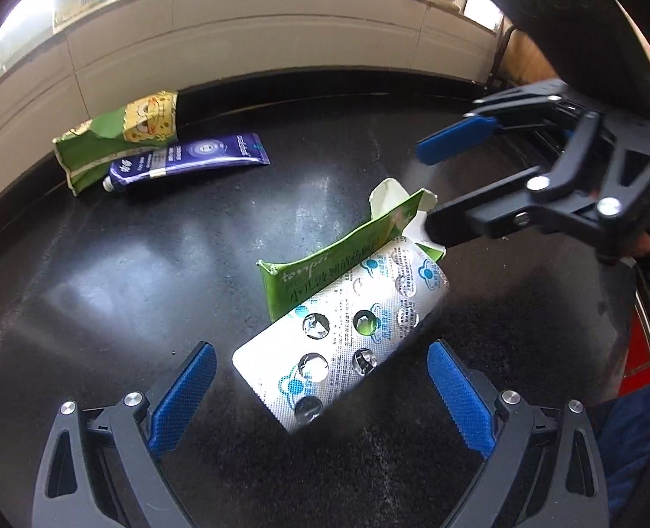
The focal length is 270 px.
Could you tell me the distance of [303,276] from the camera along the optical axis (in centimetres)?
10.9

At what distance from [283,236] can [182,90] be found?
8.44 inches

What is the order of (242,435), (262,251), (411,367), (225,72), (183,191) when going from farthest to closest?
(225,72)
(183,191)
(262,251)
(411,367)
(242,435)

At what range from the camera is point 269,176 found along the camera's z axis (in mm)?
204

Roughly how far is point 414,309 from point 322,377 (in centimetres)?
5.3

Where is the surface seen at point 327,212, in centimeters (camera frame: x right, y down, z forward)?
(0.2, -3.7, 19.0)

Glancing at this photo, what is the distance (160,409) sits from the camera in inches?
2.40

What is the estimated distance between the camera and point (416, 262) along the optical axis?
5.03 inches

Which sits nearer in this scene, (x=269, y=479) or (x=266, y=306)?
(x=269, y=479)

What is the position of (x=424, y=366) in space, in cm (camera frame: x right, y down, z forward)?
(5.8, 5.9, 14.0)

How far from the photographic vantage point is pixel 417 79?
0.334m

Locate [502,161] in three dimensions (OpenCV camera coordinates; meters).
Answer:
(0.247, -0.143, 0.291)

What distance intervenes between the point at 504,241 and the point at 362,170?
0.146 metres

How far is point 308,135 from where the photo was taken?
0.242 m

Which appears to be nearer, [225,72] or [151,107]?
[151,107]

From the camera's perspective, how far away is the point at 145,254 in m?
0.154

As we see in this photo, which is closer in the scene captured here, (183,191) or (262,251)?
(262,251)

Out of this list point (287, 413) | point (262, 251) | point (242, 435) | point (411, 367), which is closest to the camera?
point (287, 413)

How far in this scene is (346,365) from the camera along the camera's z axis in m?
0.102

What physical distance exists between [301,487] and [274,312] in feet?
0.303

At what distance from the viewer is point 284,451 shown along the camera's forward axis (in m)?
0.108

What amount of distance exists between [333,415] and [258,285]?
8.5 centimetres

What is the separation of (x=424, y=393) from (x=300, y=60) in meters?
0.353
